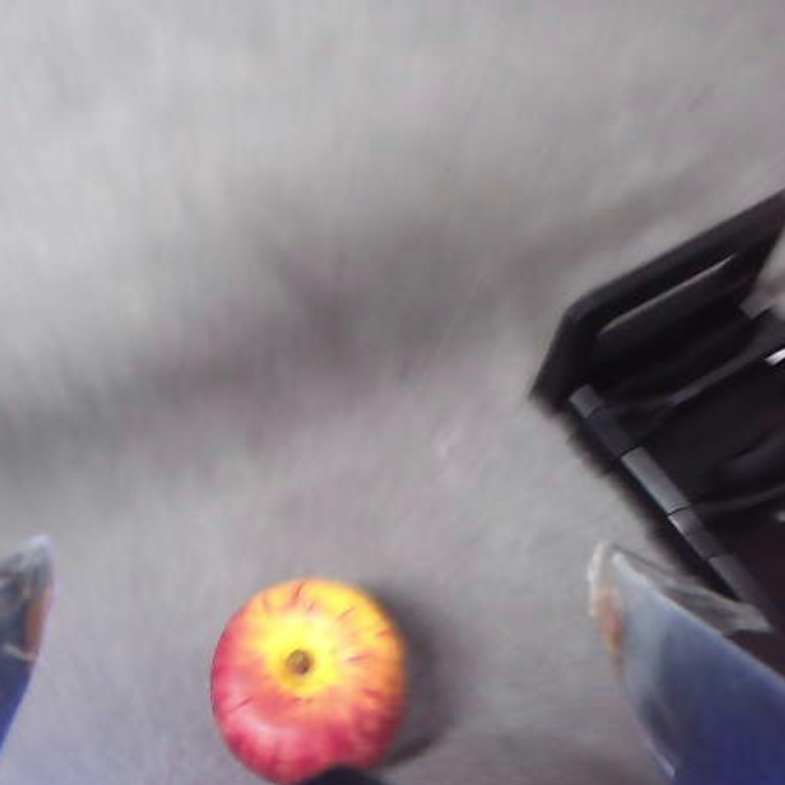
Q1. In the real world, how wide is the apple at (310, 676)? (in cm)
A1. I'd put it at 6.8 cm.

